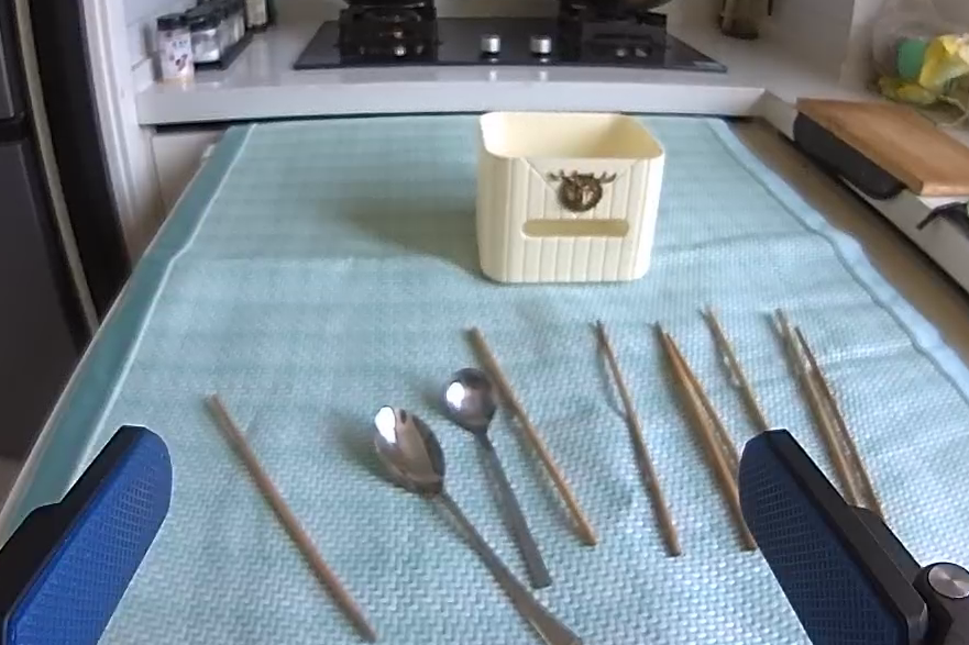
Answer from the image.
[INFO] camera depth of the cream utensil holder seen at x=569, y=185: 58.5 centimeters
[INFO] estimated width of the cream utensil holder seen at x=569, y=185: 16.4 centimeters
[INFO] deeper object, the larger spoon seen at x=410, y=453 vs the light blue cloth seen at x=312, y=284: the light blue cloth
